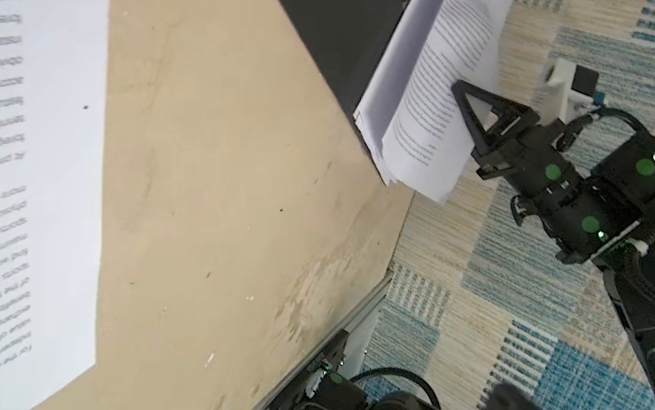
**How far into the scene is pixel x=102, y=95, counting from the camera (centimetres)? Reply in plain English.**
About 17.7 centimetres.

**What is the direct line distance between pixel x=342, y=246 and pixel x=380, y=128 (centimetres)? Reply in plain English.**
I get 13.0 centimetres.

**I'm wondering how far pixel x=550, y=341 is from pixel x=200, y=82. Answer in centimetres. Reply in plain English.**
About 75.2 centimetres apart.

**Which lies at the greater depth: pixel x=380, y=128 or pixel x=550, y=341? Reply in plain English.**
Pixel x=550, y=341 is farther.

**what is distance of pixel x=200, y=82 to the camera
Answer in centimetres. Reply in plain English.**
I'd say 22.9 centimetres.

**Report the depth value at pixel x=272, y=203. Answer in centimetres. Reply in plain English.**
Maybe 35.7 centimetres.

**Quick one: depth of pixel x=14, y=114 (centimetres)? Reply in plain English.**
Maybe 14.8 centimetres.

